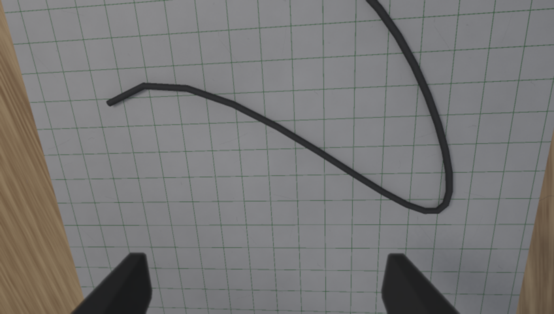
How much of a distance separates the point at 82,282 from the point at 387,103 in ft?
1.066

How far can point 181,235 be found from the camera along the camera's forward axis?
28.5 centimetres

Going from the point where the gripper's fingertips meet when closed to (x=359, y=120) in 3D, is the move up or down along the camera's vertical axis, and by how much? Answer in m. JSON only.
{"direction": "up", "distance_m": 0.062}

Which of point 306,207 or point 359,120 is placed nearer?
point 359,120

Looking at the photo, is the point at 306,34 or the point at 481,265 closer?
the point at 306,34

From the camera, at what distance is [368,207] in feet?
0.855

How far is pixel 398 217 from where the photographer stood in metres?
0.261

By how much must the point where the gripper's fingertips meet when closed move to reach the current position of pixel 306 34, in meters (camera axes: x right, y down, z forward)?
(0.023, -0.121, 0.131)

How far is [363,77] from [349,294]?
0.190 metres

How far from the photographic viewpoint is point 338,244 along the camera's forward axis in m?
0.273

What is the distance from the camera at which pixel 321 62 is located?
23.1 cm

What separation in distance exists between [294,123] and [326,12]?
0.081 meters

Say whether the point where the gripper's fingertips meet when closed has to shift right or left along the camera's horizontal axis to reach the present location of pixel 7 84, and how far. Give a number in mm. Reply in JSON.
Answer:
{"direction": "left", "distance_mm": 216}

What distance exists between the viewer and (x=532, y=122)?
0.230 m

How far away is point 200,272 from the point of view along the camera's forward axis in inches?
11.61

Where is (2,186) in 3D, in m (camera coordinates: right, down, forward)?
(-0.248, 0.026, 0.287)

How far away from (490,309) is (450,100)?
191 millimetres

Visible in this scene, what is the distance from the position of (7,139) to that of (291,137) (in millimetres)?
243

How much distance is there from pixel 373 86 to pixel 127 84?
0.188 metres

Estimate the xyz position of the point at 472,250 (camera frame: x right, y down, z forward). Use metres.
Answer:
(0.162, 0.078, 0.264)

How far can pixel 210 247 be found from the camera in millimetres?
286

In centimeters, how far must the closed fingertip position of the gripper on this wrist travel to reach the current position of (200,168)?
18.1

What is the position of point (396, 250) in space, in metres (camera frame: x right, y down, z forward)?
(0.102, 0.079, 0.270)

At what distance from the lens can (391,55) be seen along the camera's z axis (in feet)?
0.738
